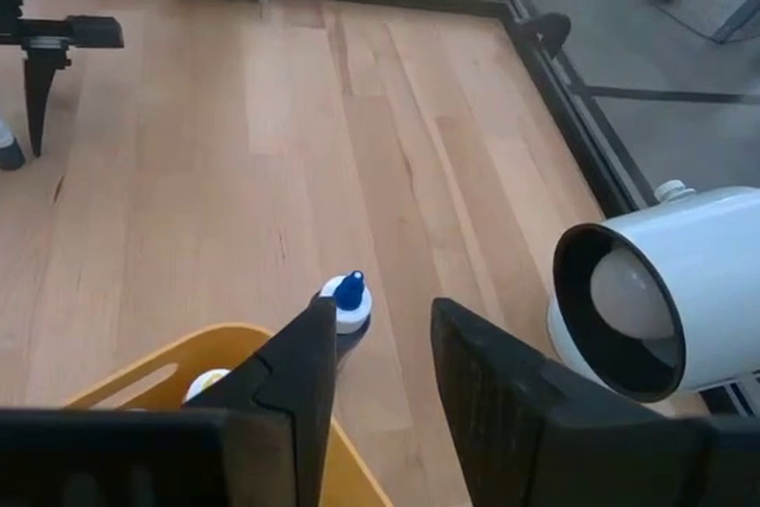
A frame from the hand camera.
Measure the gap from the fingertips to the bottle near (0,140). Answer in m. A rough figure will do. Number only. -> 0.34
